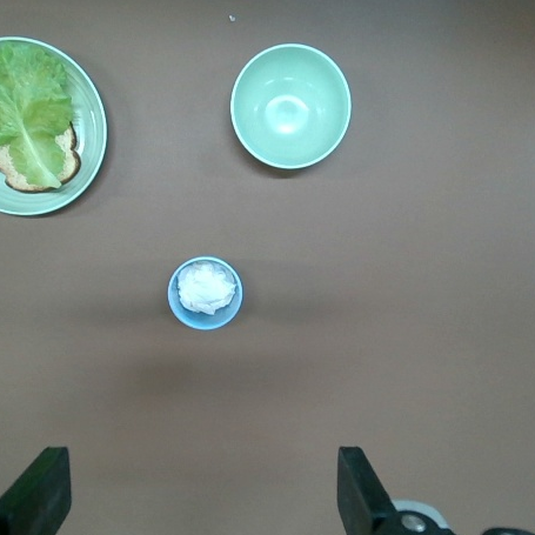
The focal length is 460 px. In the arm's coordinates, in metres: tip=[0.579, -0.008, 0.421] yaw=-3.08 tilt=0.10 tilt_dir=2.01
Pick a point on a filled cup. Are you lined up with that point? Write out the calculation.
Filled cup: at (205, 291)
Where the gripper would land: (213, 283)
Error right in the image ≈ -0.010 m
Error up in the image ≈ -0.008 m
Image right, in the arm's axes = (cos(yaw), sin(yaw)) = (cos(-3.08), sin(-3.08)) = (-0.998, -0.062)
Image up, in the arm's axes = (-sin(yaw), cos(yaw)) = (0.062, -0.998)
Move = error right * image right + error up * image up = -0.010 * (-0.998, -0.062) + (-0.008) * (0.062, -0.998) = (0.009, 0.009) m
Goal = tip + move = (0.579, -0.008) + (0.009, 0.009) = (0.588, 0.001) m
Distance to move = sqrt(0.009^2 + 0.009^2) = 0.013 m
Lined up (within 0.02 m)? 0.013 < 0.02, so yes
